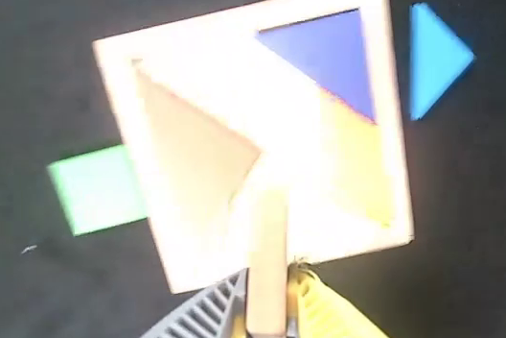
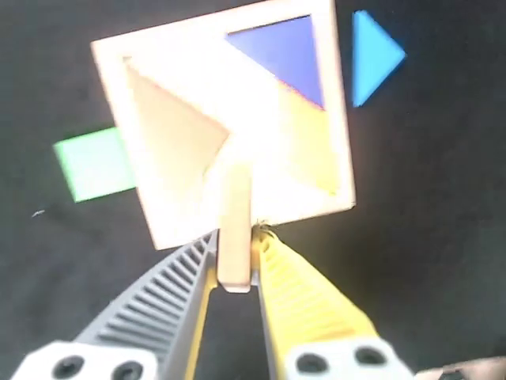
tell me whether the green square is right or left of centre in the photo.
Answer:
left
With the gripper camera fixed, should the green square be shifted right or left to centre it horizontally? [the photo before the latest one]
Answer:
right
